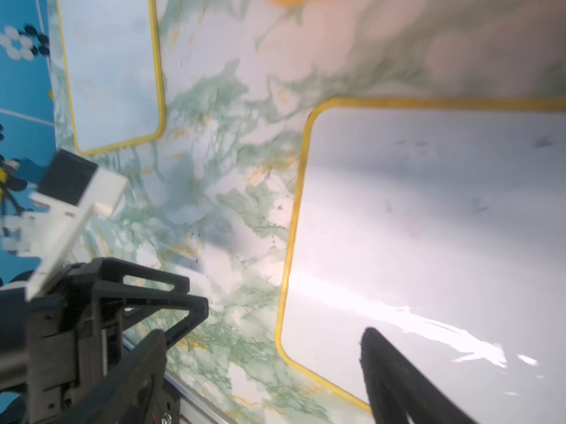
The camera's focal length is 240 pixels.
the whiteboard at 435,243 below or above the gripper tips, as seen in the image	above
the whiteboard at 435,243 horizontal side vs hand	right
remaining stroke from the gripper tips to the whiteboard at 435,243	0.064 metres
